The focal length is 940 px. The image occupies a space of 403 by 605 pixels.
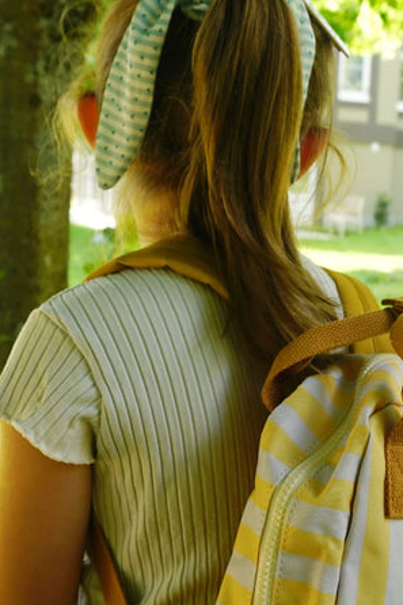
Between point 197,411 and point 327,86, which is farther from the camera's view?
point 327,86

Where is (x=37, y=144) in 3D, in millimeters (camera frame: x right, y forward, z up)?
(-434, 2529, 419)

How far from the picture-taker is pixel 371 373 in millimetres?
862

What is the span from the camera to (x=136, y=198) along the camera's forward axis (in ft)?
3.72

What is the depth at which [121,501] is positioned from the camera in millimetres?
920

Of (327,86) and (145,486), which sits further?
(327,86)

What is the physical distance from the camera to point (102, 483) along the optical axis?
921mm

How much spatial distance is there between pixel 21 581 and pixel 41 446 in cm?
17

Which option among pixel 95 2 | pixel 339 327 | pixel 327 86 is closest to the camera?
pixel 339 327

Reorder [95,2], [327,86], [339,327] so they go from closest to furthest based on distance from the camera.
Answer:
[339,327] < [327,86] < [95,2]

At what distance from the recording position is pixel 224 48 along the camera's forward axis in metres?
0.94

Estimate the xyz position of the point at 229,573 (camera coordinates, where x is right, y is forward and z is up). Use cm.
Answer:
(3, 82, -24)

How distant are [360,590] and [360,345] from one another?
0.32m

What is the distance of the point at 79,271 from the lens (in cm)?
541

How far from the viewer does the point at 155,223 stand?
1.12 m

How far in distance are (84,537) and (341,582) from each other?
289 mm

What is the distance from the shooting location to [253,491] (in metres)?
0.87

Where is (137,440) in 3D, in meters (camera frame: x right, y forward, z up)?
(-0.06, 0.90, -0.13)

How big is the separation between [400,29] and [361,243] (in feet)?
22.4

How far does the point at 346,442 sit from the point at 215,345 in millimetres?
200

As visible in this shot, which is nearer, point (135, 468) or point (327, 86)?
point (135, 468)

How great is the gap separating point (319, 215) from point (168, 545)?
0.64m

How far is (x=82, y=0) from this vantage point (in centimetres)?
246
